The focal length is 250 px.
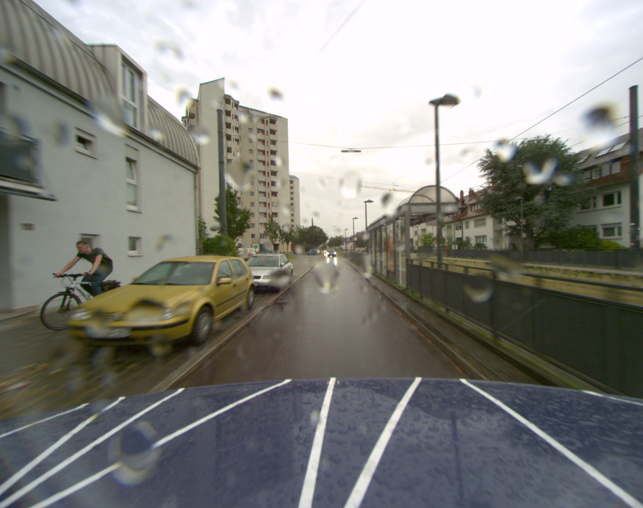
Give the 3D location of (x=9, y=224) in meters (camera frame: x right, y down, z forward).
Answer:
(-6.81, -0.64, 5.84)

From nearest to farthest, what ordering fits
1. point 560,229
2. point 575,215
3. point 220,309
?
point 220,309 < point 575,215 < point 560,229

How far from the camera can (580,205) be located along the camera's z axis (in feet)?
78.4

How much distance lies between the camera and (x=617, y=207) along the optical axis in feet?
67.3

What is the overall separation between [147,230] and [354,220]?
19879 mm

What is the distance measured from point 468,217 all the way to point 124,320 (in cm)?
4990

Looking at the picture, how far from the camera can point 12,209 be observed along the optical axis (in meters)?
5.89

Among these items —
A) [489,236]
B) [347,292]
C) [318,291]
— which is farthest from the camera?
[489,236]

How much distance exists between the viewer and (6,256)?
19.1 feet

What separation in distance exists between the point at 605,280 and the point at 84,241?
17.9m

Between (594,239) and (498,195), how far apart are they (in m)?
9.88

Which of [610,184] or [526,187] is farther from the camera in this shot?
[526,187]

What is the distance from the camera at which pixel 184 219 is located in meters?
12.2

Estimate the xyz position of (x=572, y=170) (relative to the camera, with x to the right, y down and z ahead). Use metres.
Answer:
(22.97, -7.57, 22.00)

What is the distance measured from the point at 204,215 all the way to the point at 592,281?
59154 mm

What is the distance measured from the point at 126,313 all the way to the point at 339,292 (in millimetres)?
6618

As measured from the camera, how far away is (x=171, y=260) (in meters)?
11.2

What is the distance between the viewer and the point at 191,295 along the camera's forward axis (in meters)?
4.60

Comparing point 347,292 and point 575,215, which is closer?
point 347,292

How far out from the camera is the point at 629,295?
7.16 m

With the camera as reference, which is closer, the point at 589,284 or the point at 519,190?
the point at 589,284

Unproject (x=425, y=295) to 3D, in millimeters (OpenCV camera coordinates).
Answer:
(2414, 980, 5798)

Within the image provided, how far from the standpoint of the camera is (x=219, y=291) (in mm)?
4884
